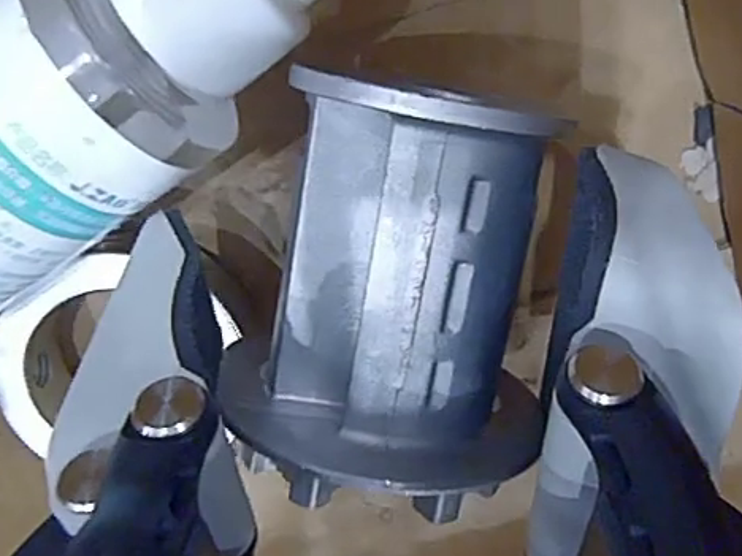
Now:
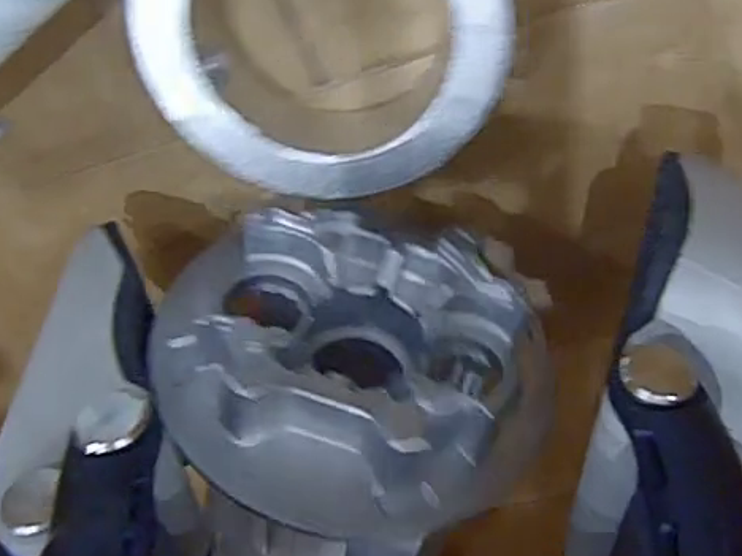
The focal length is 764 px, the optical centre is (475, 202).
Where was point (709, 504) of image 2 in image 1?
on the gripper
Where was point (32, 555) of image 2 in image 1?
on the gripper
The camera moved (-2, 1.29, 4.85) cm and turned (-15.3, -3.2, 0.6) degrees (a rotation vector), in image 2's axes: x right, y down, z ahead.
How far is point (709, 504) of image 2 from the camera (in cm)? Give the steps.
In image 1: it moves with the camera, so can't triangulate
Depth by eye: about 7.7 cm
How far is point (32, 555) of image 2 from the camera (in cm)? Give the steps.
In image 1: it moves with the camera, so can't triangulate
Depth by eye: about 7.6 cm
